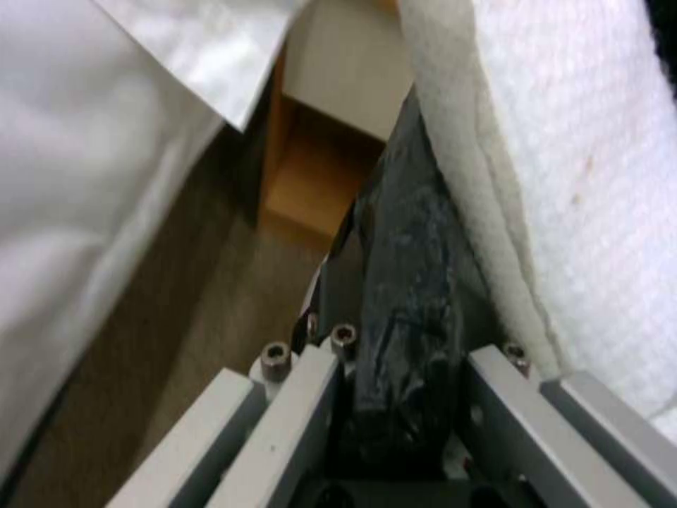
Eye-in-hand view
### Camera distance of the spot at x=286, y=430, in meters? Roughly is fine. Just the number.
0.07

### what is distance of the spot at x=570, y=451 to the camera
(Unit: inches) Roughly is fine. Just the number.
3

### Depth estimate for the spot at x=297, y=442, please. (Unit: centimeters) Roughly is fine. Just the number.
7

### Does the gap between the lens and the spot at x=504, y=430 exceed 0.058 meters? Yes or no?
Yes.

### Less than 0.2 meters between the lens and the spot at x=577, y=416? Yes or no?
Yes.

